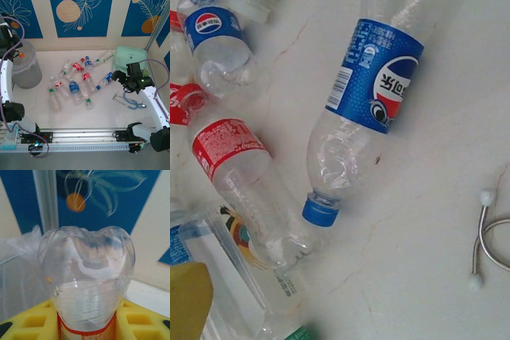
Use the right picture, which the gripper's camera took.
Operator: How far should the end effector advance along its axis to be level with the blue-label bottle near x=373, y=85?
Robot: 18.3 cm
